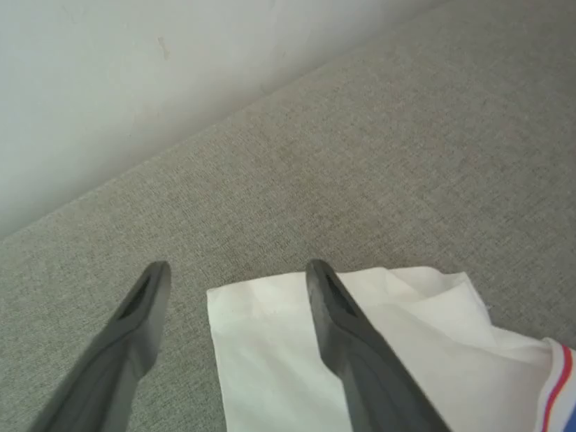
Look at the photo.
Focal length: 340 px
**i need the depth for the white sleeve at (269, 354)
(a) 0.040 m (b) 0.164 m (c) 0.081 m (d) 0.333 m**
(b) 0.164 m

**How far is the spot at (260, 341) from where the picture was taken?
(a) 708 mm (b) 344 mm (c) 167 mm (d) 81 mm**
(c) 167 mm

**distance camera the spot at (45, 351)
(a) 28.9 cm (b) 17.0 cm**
(b) 17.0 cm

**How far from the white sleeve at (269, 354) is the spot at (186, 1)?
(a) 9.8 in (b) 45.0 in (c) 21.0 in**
(a) 9.8 in

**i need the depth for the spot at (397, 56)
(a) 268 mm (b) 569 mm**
(a) 268 mm

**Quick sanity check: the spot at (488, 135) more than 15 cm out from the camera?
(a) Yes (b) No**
(a) Yes

